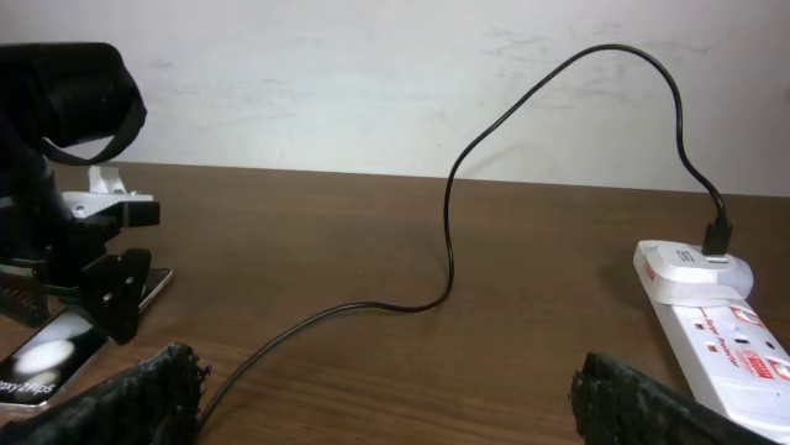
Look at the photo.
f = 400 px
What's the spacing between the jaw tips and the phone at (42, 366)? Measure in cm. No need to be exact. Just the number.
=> 36
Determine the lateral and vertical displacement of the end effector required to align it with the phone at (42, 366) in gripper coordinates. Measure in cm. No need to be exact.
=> left by 28; down by 16
